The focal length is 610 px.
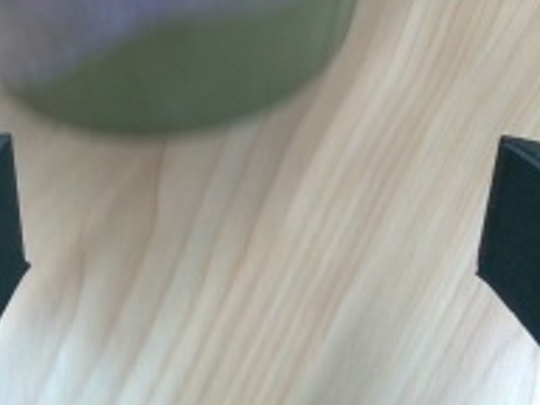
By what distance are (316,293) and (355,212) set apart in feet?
0.105

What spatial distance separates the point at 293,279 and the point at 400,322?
3.3cm

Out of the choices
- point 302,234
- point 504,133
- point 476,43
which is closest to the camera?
point 302,234

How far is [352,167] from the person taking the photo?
0.701 feet

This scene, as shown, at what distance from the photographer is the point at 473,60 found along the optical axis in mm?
243

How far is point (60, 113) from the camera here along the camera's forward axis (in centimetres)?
21.5

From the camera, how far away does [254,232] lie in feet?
0.653

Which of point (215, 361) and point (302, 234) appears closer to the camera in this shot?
point (215, 361)

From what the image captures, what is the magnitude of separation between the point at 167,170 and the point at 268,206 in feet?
0.125

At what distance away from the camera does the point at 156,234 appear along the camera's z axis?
7.77 inches

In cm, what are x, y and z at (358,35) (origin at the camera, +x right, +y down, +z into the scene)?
(3.6, -6.9, 25.1)

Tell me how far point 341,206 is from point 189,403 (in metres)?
0.079

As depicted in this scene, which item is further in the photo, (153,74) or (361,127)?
(361,127)

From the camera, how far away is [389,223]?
202 millimetres

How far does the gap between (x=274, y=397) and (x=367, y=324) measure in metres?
0.034

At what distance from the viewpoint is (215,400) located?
0.171 m

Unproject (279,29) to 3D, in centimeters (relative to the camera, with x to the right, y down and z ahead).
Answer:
(0.3, -5.5, 19.3)

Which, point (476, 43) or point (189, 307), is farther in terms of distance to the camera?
point (476, 43)

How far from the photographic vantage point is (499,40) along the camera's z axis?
248 mm

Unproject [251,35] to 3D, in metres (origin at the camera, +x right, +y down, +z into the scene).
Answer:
(-0.006, -0.052, 0.188)

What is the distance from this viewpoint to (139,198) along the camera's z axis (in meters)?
0.205

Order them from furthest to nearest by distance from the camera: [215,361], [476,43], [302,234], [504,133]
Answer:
[476,43] > [504,133] > [302,234] > [215,361]
